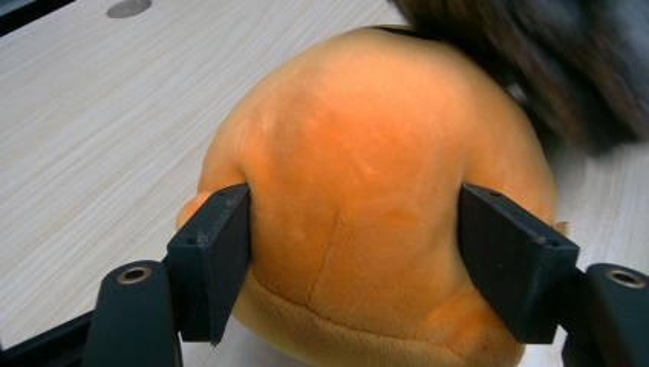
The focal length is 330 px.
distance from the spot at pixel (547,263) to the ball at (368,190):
39 mm
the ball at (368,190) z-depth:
80 mm
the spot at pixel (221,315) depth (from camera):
71 mm
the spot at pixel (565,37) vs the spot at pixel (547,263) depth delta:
20 mm
